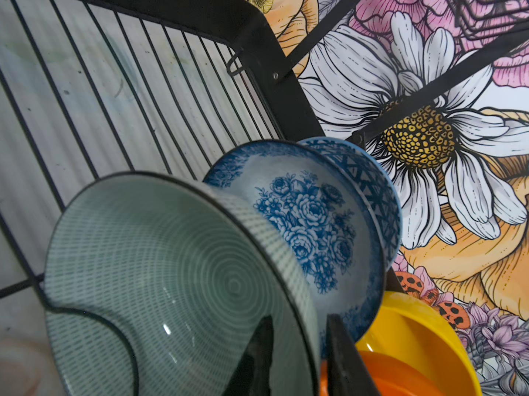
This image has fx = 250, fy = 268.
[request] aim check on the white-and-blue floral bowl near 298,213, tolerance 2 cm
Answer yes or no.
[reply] yes
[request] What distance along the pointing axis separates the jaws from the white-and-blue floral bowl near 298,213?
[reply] ~9.1 cm
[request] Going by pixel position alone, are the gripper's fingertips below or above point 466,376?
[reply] above
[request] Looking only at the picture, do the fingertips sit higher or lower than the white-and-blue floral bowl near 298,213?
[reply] lower
